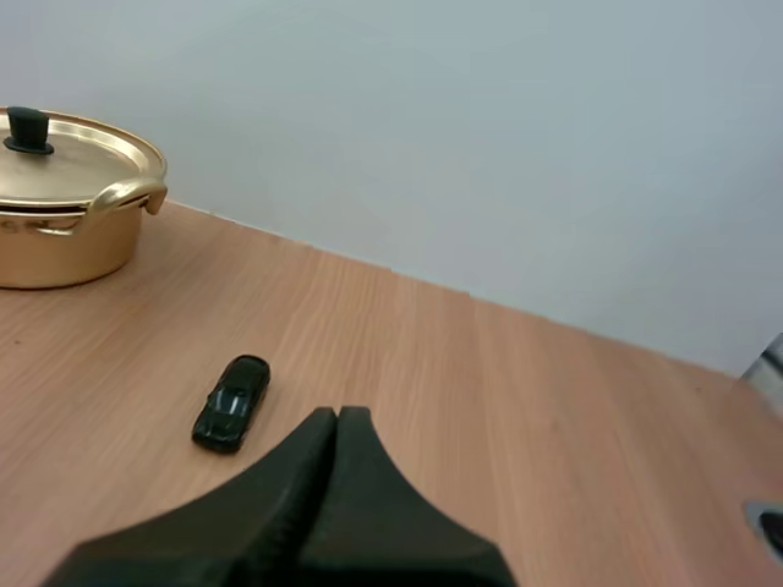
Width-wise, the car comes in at 2.8 cm.
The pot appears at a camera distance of 28.8 cm.
